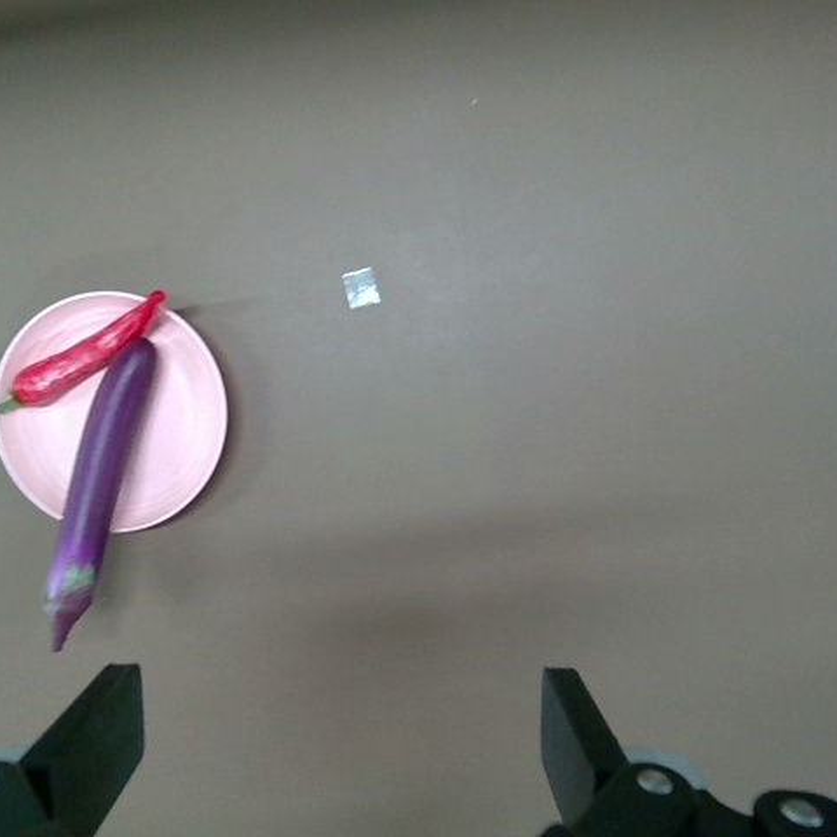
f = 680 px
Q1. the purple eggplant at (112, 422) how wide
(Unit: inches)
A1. 1.4in.

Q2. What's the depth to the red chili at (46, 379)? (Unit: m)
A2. 0.553m.

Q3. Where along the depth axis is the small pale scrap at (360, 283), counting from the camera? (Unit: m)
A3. 0.556m.

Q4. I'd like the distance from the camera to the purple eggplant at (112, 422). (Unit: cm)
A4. 53.0cm.

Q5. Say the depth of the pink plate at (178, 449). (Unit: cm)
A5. 56.6cm.

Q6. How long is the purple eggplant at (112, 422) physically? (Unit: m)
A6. 0.249m.

